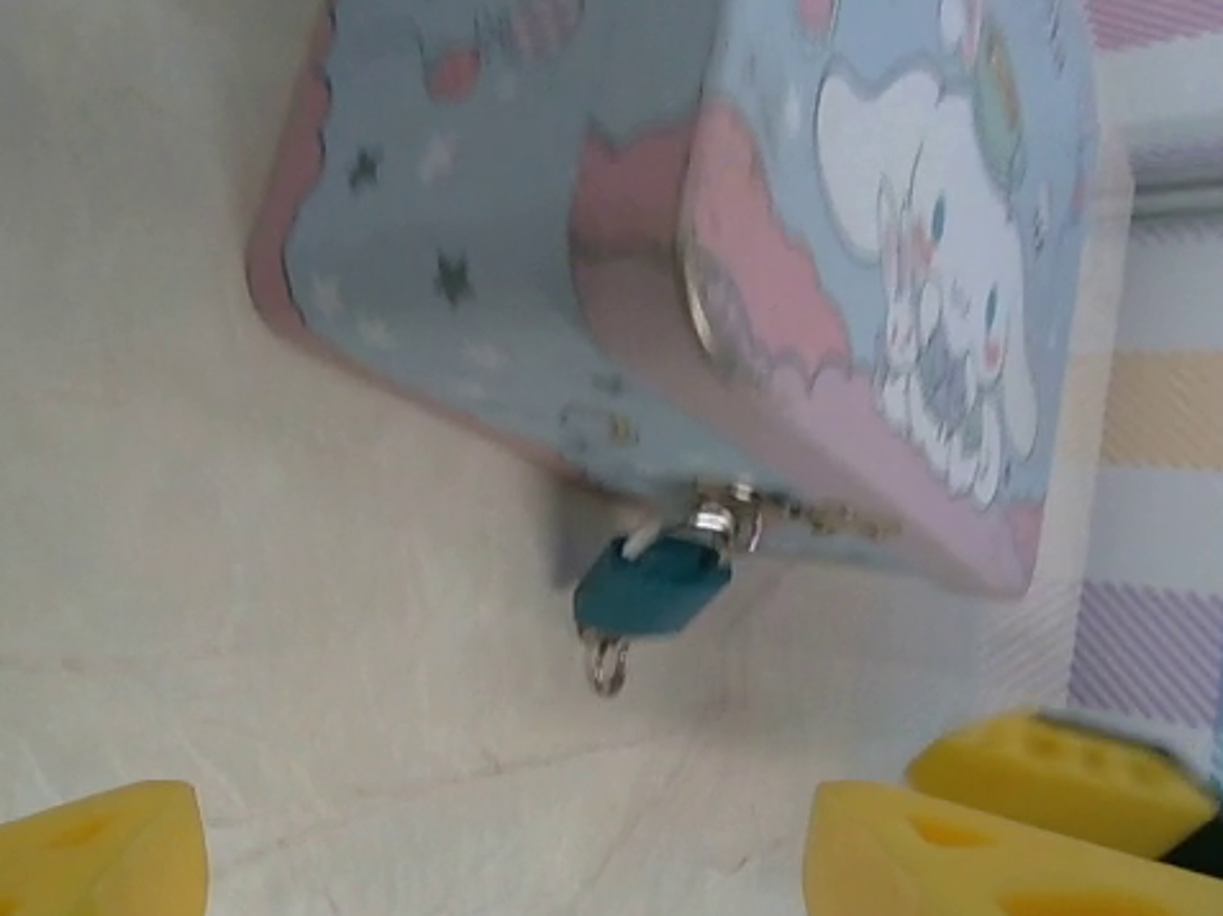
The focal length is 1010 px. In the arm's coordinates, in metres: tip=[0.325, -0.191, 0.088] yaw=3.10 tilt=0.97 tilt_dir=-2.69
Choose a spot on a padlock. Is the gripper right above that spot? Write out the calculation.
Padlock: pixel (649, 588)
Going straight down, the gripper lands at: (95, 702)
Gap right in the image ~ 0.099 m
Gap up in the image ~ 0.004 m
Image right, in the arm's axes = (cos(yaw), sin(yaw)) = (cos(3.10), sin(3.10)) = (-0.999, 0.042)
Image up, in the arm's axes = (-sin(yaw), cos(yaw)) = (-0.042, -0.999)
Move = gap right * image right + gap up * image up = 0.099 * (-0.999, 0.042) + 0.004 * (-0.042, -0.999) = (-0.099, 0.000) m
Target = tip + move = (0.325, -0.191) + (-0.099, 0.000) = (0.226, -0.191) m
Length of the move = sqrt((-0.099)**2 + 0.000**2) = 0.099 m
Lined up (within 0.02 m)? 0.099 >= 0.02, so no
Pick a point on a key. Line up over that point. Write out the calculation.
Key: pixel (606, 663)
Going straight down, the gripper lands at: (95, 702)
Gap right in the image ~ 0.122 m
Gap up in the image ~ -0.019 m (as if seen from straight overhead; perspective puts the point's pixel above the landing spot)
Image right, in the arm's axes = (cos(yaw), sin(yaw)) = (cos(3.10), sin(3.10)) = (-0.999, 0.042)
Image up, in the arm's axes = (-sin(yaw), cos(yaw)) = (-0.042, -0.999)
Move = gap right * image right + gap up * image up = 0.122 * (-0.999, 0.042) + (-0.019) * (-0.042, -0.999) = (-0.121, 0.024) m
Target = tip + move = (0.325, -0.191) + (-0.121, 0.024) = (0.204, -0.167) m
Length of the move = sqrt((-0.121)**2 + 0.024**2) = 0.123 m
Lined up to begin with (within 0.02 m)? 0.123 >= 0.02, so no
